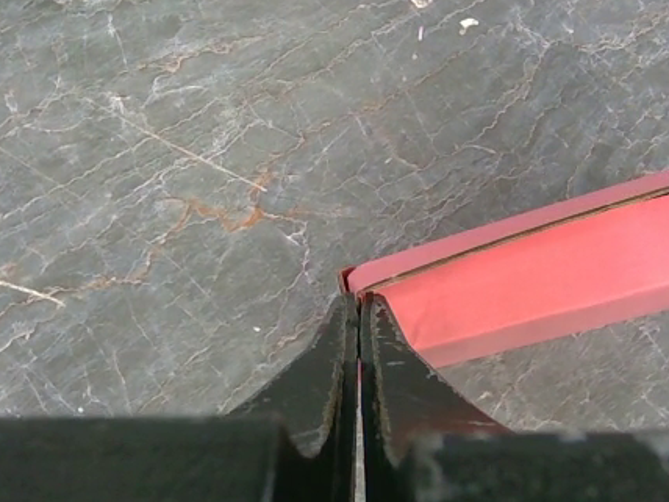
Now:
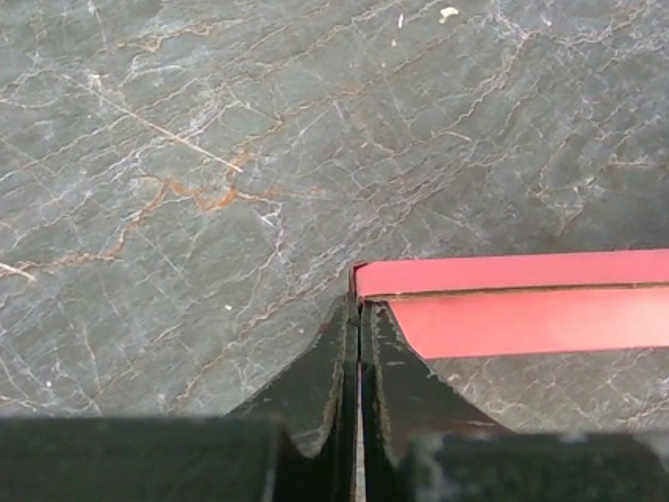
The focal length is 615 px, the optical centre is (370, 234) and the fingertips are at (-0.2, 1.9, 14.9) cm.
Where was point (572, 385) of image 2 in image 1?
[606, 400]
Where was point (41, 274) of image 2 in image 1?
[70, 299]
